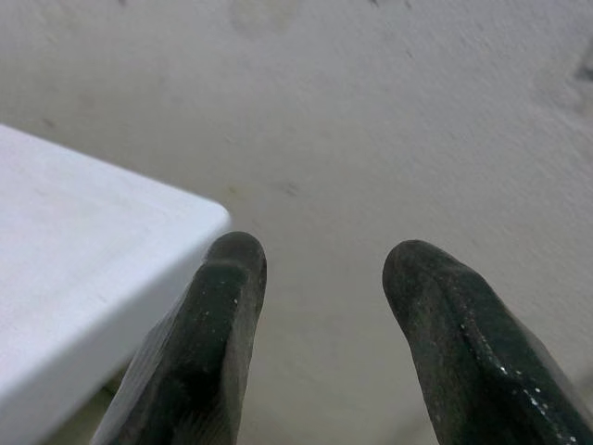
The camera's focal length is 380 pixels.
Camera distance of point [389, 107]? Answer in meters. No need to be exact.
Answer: 0.32
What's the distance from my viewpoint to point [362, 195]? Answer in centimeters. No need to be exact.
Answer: 37
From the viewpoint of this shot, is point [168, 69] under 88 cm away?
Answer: yes
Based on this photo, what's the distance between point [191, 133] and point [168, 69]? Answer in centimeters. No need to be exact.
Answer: 7
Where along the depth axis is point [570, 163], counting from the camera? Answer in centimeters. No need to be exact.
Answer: 27
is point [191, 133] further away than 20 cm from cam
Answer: yes
